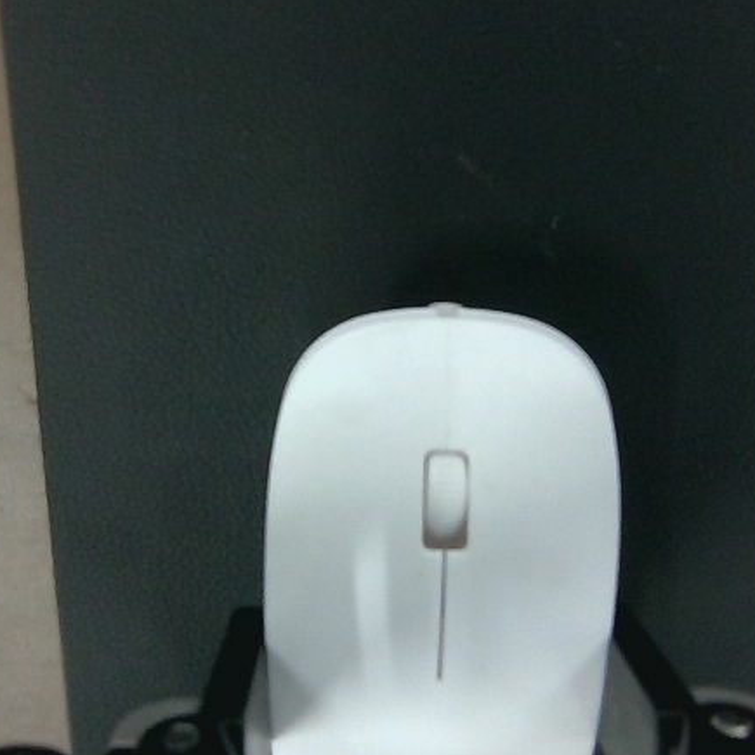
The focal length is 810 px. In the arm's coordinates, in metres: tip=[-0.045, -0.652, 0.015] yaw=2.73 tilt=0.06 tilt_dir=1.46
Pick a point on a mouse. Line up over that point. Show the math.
Mouse: at (443, 514)
Spot straight below the gripper: (427, 644)
Offset right in the image ≈ 0.002 m
Offset up in the image ≈ 0.033 m
Image right, in the arm's axes = (cos(yaw), sin(yaw)) = (cos(2.73), sin(2.73)) = (-0.916, 0.400)
Image up, in the arm's axes = (-sin(yaw), cos(yaw)) = (-0.400, -0.916)
Move = offset right * image right + offset up * image up = 0.002 * (-0.916, 0.400) + 0.033 * (-0.400, -0.916) = (-0.015, -0.029) m
Goal = tip + move = (-0.045, -0.652) + (-0.015, -0.029) = (-0.060, -0.681) m
Distance to move = sqrt((-0.015)^2 + (-0.029)^2) = 0.033 m
Lined up before moving (within 0.02 m)? 0.033 >= 0.02, so no
